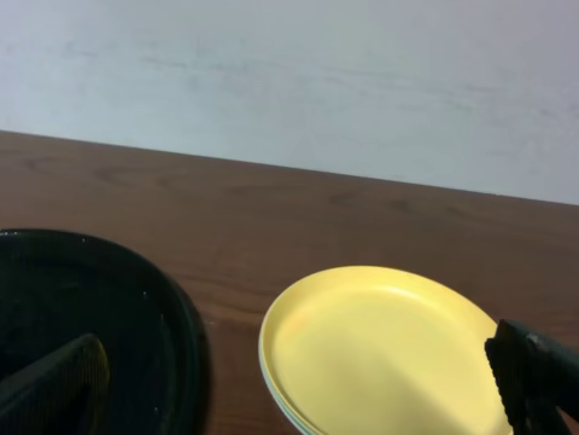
Let me know the depth of the point at column 223, row 413.
=> roughly 26.0cm
How far back from the lens is the point at column 555, row 23?
=> roughly 49.8cm
Measure how far the point at column 555, row 23 and the point at column 223, row 413 are from each other.
=> roughly 59.0cm
What depth would a depth sensor at the camera report for the white wall at column 291, row 83?
=> roughly 55.8cm
Compute the depth of the point at column 92, row 36 in camera coordinates.
=> roughly 54.7cm
How far away does the point at column 300, row 178 sit from the point where this was shot?
=> roughly 59.5cm
